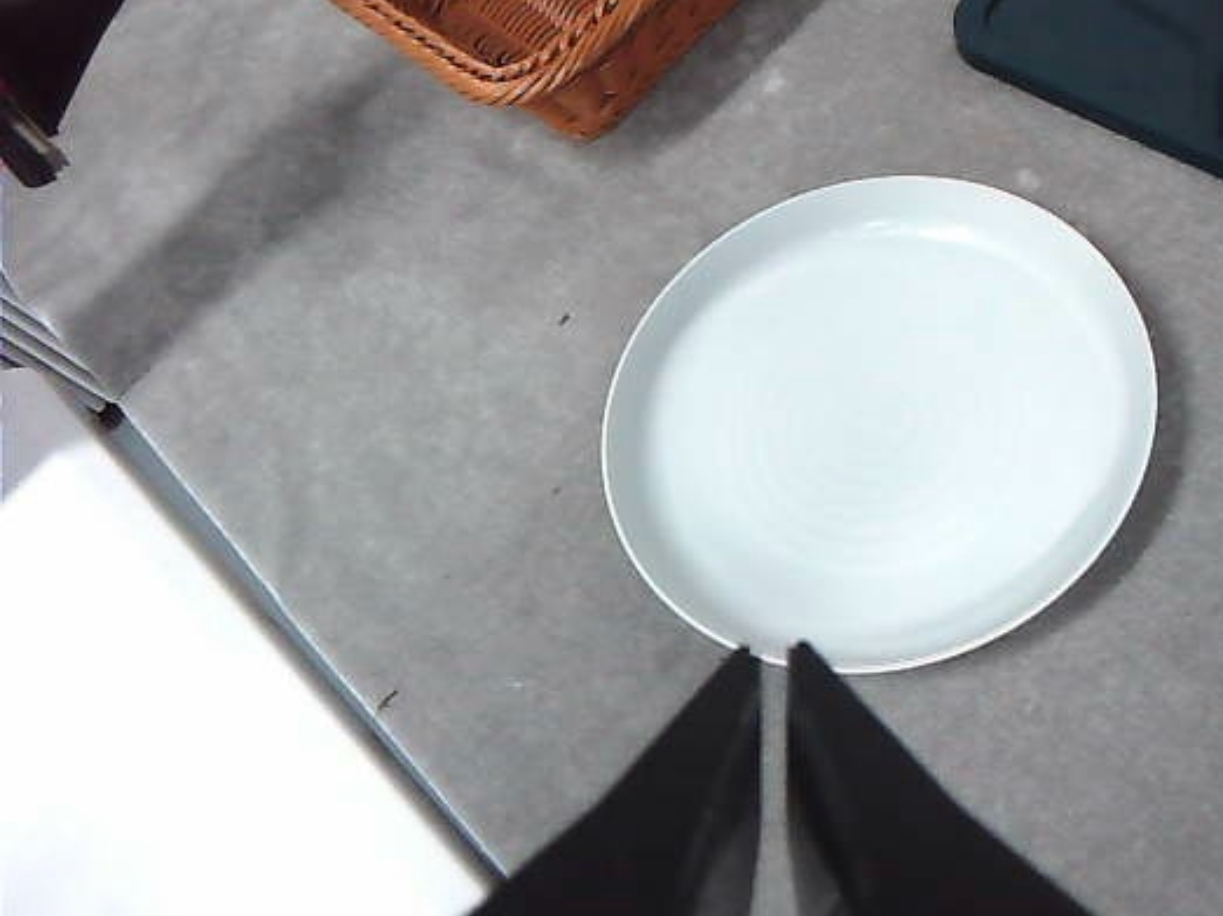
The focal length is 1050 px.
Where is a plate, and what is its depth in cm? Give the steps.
Pixel: (884, 422)
Edges: (617, 368), (1141, 475)
Apparent size = sqrt((1141 - 617)^2 + (475 - 368)^2) = 535 px
True size ≈ 18.3 cm
Distance = focal length * true size / apparent size = 1050 * 18.3 / 535 = 35.9 cm
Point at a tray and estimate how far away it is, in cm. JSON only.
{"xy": [1125, 31], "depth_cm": 40.8}
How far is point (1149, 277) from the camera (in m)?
0.36
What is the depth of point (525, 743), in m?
0.35
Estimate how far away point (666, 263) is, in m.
0.42
